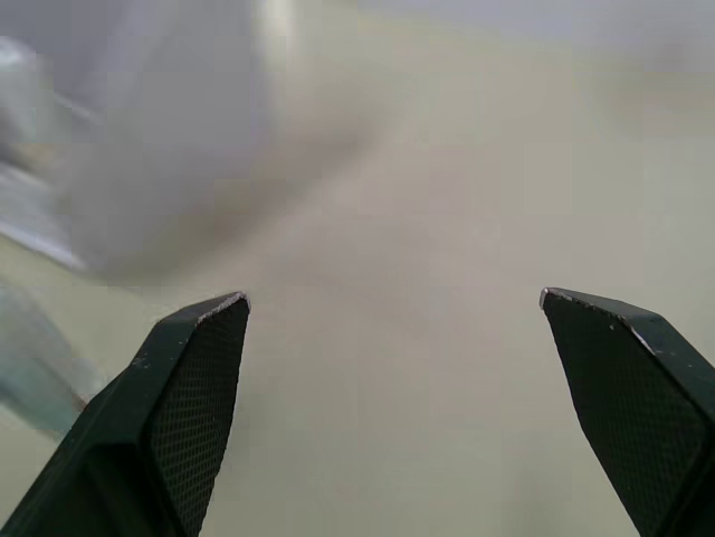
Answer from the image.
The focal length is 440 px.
Depth of the point at (170, 356) from the viewer?
1. 4.0 centimetres 2. 2.4 centimetres 3. 6.6 centimetres
-> 3
Tell me how far into the scene the point at (228, 328) sits, measured from the camera.
1. 17.4 centimetres 2. 8.8 centimetres
-> 2
Say how much deeper the point at (564, 329) sits than the point at (670, 450).
1. 3.1 centimetres 2. 6.6 centimetres
-> 1
So how far is the point at (222, 363) from the point at (170, 356)?
1. 3.5 centimetres 2. 1.8 centimetres
-> 2
Please verify whether the lens is less than 3.4 centimetres from the point at (146, 360).
1. No 2. Yes
-> 1
Find the distance between the point at (222, 363) and the camera.
1. 14.6 centimetres 2. 8.3 centimetres
-> 2
If I'm looking through this camera, how far away is the point at (207, 420)?
1. 4.4 centimetres 2. 12.1 centimetres 3. 7.3 centimetres
-> 3
I want to know how far the point at (146, 360) is from the point at (670, 450).
1. 3.5 centimetres 2. 17.0 centimetres 3. 7.7 centimetres 4. 37.3 centimetres
-> 3
